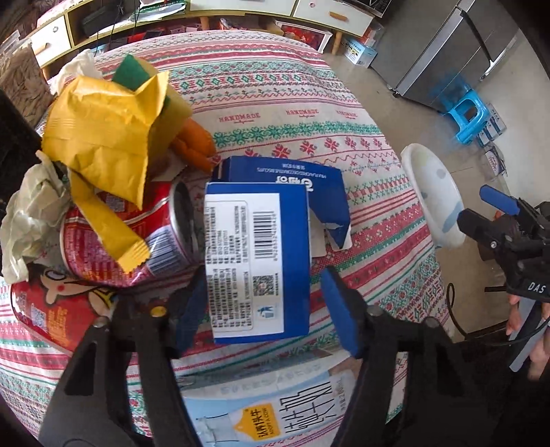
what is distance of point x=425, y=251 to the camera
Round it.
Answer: Around 8in.
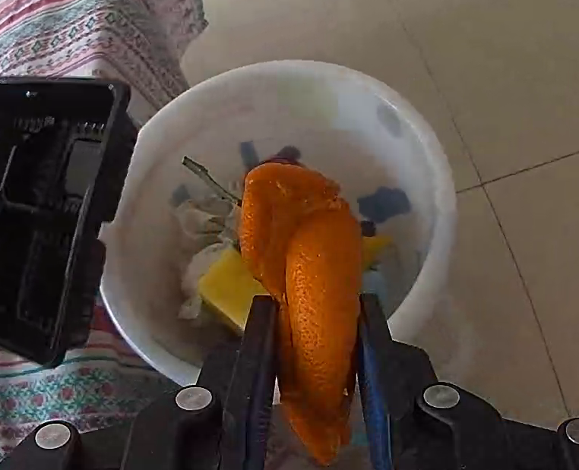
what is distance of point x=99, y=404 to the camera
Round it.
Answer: Around 8in.
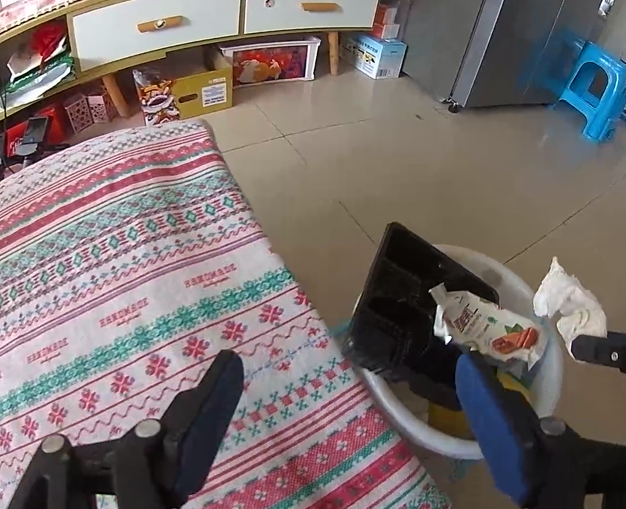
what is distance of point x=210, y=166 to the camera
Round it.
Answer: Around 13in.
